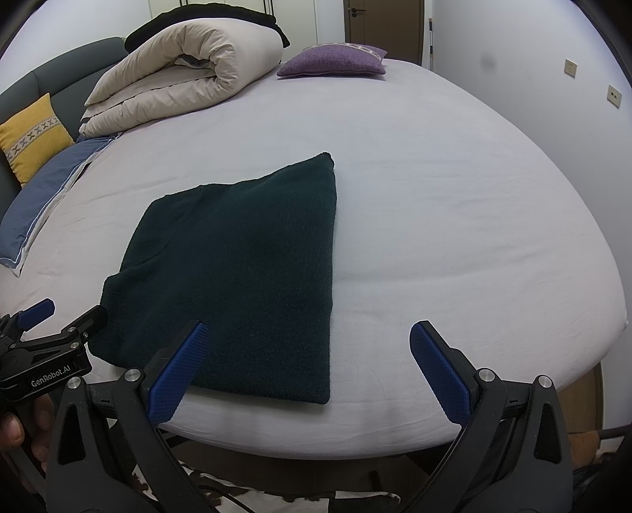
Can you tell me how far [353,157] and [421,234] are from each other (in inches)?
7.63

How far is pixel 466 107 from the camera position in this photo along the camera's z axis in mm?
563

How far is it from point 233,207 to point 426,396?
28.3 cm

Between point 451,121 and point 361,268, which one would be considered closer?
point 361,268

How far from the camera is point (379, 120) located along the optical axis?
1.611 ft

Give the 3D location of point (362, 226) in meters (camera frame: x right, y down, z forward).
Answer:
(0.064, -0.033, 0.294)

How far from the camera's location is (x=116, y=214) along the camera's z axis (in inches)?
14.47

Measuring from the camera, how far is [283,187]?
0.289 metres

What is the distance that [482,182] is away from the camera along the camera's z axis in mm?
339

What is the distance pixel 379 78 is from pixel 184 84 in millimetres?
721

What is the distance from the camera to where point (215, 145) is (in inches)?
18.58

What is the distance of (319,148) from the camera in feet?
1.374

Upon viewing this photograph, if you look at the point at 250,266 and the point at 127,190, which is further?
the point at 127,190

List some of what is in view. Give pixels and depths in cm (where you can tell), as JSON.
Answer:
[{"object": "dark green knitted garment", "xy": [245, 257], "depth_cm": 22.3}, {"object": "wall", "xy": [553, 71]}]

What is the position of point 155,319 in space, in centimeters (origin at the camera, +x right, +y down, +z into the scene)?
(-14.6, 6.2, 19.0)

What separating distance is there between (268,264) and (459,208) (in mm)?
281

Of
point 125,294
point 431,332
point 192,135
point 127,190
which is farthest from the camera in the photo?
point 192,135

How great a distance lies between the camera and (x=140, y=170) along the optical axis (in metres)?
0.464
